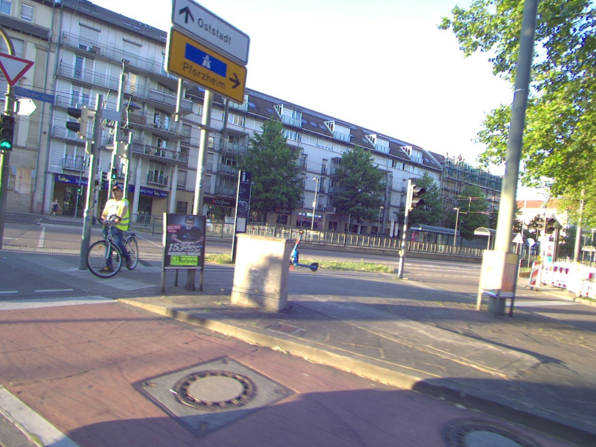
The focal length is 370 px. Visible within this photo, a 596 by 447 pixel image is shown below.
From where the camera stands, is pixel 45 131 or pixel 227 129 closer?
pixel 227 129

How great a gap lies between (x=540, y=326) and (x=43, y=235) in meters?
16.2

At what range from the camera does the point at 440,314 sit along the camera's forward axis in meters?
6.30

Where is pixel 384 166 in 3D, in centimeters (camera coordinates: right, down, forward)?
(1541, -969, 6463)

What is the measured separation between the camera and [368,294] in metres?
7.56

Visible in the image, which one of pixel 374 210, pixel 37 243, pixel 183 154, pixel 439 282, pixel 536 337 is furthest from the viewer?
pixel 374 210

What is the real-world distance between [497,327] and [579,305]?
28.7ft

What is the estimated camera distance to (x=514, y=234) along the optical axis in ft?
23.9

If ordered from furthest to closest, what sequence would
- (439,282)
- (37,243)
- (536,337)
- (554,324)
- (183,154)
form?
(183,154) → (439,282) → (37,243) → (554,324) → (536,337)

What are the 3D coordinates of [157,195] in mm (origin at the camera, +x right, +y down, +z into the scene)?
(-16093, -3145, 43000)

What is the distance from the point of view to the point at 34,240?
12354 millimetres

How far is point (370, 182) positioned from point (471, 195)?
28717 millimetres

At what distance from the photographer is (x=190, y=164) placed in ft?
153

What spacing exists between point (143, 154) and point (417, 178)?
161 feet

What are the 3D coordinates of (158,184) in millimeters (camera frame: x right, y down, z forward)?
(-15755, -4213, 42509)

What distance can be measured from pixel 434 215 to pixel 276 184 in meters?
32.2

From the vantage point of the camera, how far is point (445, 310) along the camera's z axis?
690cm

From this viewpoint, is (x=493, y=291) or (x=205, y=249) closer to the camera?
(x=205, y=249)

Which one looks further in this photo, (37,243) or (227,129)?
(37,243)

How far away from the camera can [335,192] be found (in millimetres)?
56813

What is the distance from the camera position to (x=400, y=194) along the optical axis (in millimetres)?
67142

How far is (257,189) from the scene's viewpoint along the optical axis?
1699 inches

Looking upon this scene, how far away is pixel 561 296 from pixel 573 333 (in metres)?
9.43
